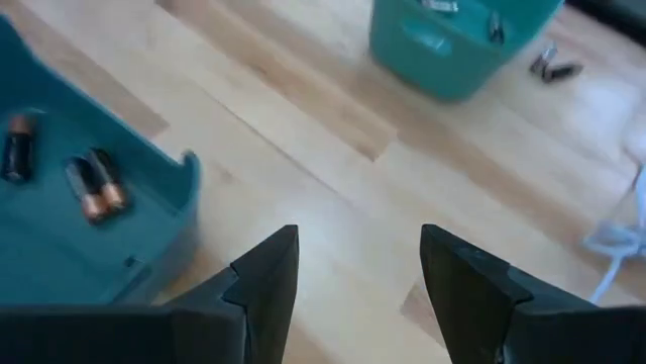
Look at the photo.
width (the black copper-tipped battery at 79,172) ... 0.6 inches.
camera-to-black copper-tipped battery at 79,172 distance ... 9.0 inches.
